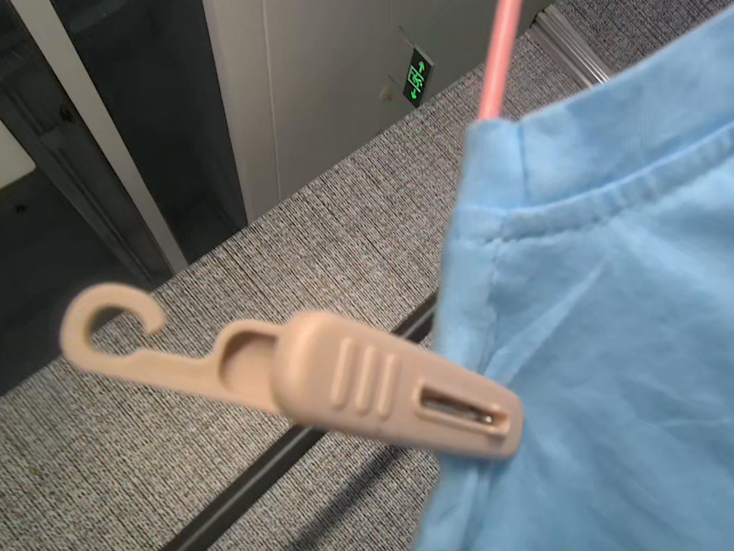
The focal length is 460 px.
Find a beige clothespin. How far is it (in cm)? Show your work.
Pixel: (326, 371)
Endpoints: (283, 415), (306, 311)
Size in the image = sqrt((306 - 283)^2 + (415 - 311)^2) = 107 px
True size ≈ 1.6 cm
Distance = focal length * true size / size in the image = 460 * 1.6 / 107 = 6.9 cm
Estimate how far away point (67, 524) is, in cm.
44.4
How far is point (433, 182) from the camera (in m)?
0.66
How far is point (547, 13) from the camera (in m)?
0.75
